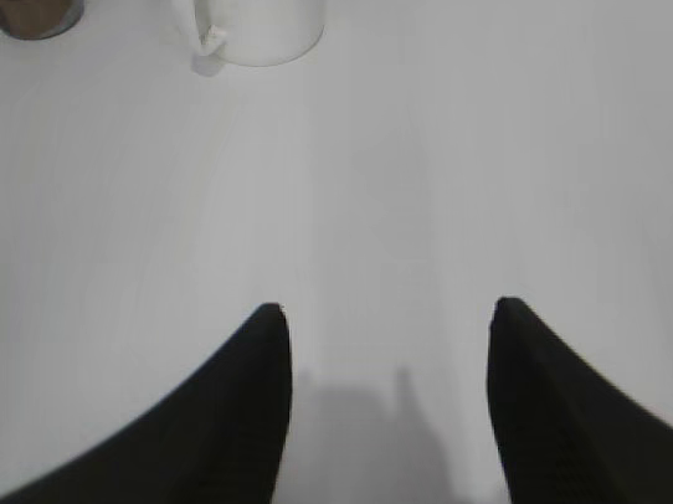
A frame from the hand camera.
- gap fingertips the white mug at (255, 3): 31.5 cm
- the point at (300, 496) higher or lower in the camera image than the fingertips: lower
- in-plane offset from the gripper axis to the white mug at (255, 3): 8.0 cm left and 3.9 cm up
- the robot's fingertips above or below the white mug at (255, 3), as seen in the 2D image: below
